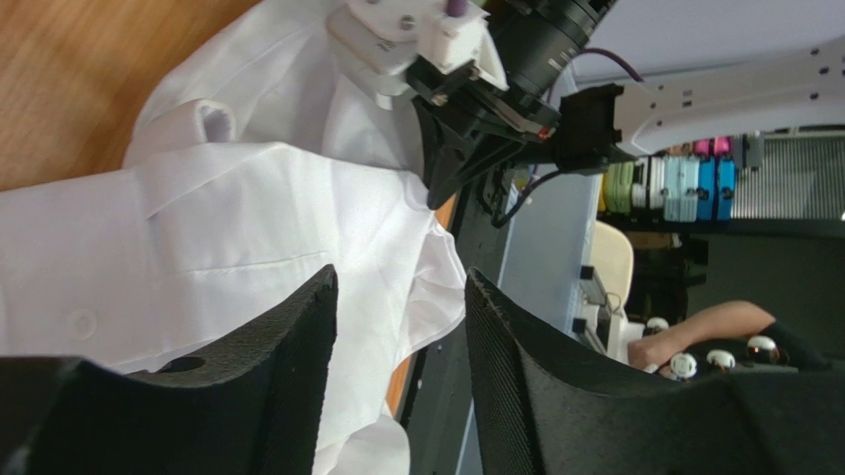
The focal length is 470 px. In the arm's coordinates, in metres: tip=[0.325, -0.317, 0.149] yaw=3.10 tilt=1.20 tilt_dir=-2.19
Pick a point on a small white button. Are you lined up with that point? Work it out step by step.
Small white button: pixel (83, 321)
Spot straight below the gripper: (237, 264)
Error right in the picture ≈ -0.041 m
Error up in the picture ≈ -0.024 m
Picture right, in the arm's axes = (cos(yaw), sin(yaw)) = (cos(3.10), sin(3.10)) = (-0.999, 0.042)
Picture up, in the arm's axes = (-sin(yaw), cos(yaw)) = (-0.042, -0.999)
Move = error right × picture right + error up × picture up = -0.041 × (-0.999, 0.042) + (-0.024) × (-0.042, -0.999) = (0.042, 0.022) m
New position = tip + move = (0.325, -0.317) + (0.042, 0.022) = (0.367, -0.295) m
Length of the move = √(0.042² + 0.022²) = 0.047 m
Lined up (within 0.02 m)? 0.047 ≥ 0.02, so no
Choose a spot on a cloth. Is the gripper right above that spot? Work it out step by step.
Cloth: pixel (109, 249)
Spot straight below the gripper: (237, 264)
Error right in the picture ≈ -0.036 m
Error up in the picture ≈ 0.006 m
Picture right, in the arm's axes = (cos(yaw), sin(yaw)) = (cos(3.10), sin(3.10)) = (-0.999, 0.042)
Picture up, in the arm's axes = (-sin(yaw), cos(yaw)) = (-0.042, -0.999)
Move = error right × picture right + error up × picture up = -0.036 × (-0.999, 0.042) + 0.006 × (-0.042, -0.999) = (0.036, -0.008) m
New position = tip + move = (0.325, -0.317) + (0.036, -0.008) = (0.361, -0.325) m
Length of the move = √(0.036² + (-0.008)²) = 0.037 m
Lined up (within 0.02 m)? 0.037 ≥ 0.02, so no
